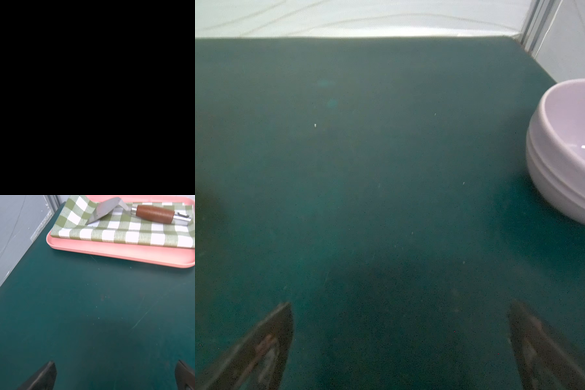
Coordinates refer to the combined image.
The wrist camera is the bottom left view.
> Moving forward 50 centimetres along where it's aimed, does the hand stay short of the brown wooden handle seen at <154, 213>?
Nope
> Give me the depth of the green-and-white checked cloth seen at <130, 234>.
Roughly 22.2 centimetres from the viewpoint.
> If I want the jaws centered on the green-and-white checked cloth seen at <130, 234> vertically in the wrist view, how far up or down do I go?
8.9 centimetres up.
> The brown wooden handle seen at <154, 213> sideways from the fingers: how far?
Close to 8.1 centimetres to the right.
> wrist cam says up or down from the gripper axis for the brown wooden handle seen at <154, 213>?
Up, in its own frame.
